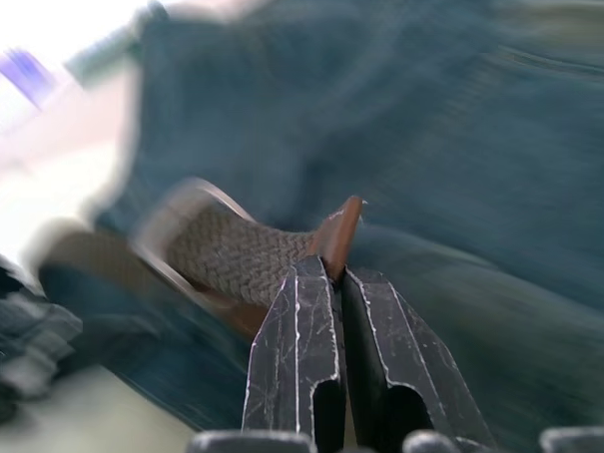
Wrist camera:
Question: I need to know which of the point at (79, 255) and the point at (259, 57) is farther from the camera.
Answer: the point at (259, 57)

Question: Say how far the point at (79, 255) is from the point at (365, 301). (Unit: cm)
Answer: 21.7 cm

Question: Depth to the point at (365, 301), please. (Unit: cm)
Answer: 7.3 cm

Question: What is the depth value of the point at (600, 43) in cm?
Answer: 20.3 cm

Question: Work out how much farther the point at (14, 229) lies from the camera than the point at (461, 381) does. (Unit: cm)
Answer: 35.8 cm

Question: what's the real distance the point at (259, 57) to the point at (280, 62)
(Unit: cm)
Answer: 2.2 cm

